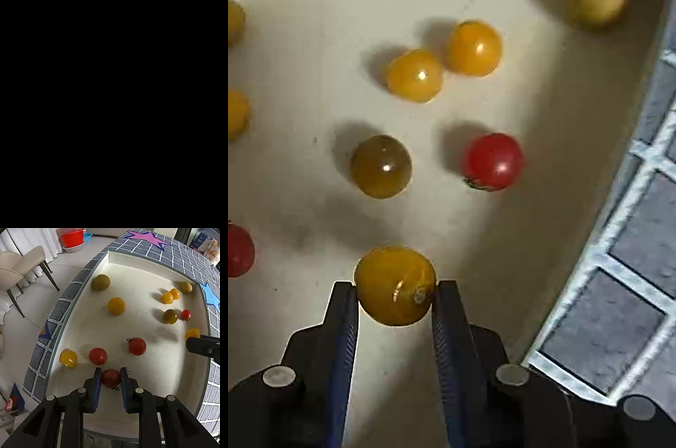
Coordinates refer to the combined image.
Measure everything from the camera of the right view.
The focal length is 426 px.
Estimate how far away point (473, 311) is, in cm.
14.7
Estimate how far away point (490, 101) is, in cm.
15.8
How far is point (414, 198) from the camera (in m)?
0.160
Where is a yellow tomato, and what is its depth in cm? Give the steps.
Location: (396, 285)
Edge pixels: (395, 247), (395, 327)
Size in pixels = 327 - 247 = 80 px
Real size: about 2.3 cm
Depth = focal length * real size / size in pixels = 426 * 2.3 / 80 = 12.2 cm
